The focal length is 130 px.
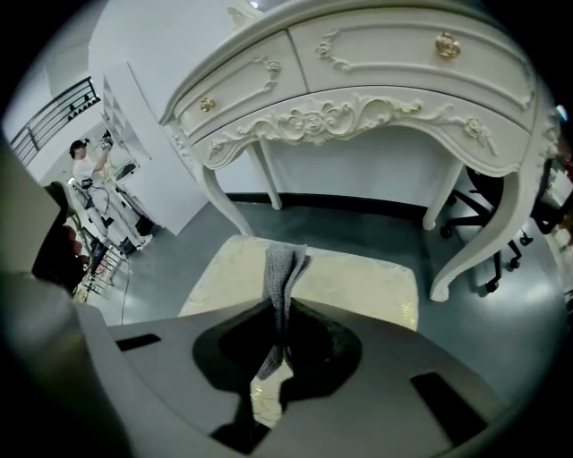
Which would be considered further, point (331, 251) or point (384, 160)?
point (384, 160)

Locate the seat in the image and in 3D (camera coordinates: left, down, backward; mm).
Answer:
[366,285], at (-100, 65, -142)

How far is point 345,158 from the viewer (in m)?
0.584

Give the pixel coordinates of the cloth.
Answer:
(283, 264)

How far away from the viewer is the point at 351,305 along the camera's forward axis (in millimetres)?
134

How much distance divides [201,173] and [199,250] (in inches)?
32.08

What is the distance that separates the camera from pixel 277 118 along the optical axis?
21.0 centimetres

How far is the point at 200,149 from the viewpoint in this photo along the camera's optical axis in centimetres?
32.9

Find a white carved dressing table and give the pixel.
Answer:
[357,81]

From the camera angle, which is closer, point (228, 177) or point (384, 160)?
point (384, 160)

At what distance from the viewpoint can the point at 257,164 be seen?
28.47 inches

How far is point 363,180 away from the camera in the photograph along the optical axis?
61.7cm

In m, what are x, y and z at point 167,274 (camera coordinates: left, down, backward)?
(1.058, 0.382, -0.981)

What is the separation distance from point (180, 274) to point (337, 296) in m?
1.247

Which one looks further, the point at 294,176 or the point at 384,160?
the point at 294,176

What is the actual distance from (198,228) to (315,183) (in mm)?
1174

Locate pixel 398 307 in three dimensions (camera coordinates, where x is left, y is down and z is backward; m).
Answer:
(-0.129, 0.085, -0.113)

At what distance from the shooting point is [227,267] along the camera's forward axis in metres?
0.223

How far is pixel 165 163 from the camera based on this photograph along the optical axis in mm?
1006

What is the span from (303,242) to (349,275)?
24.18 inches
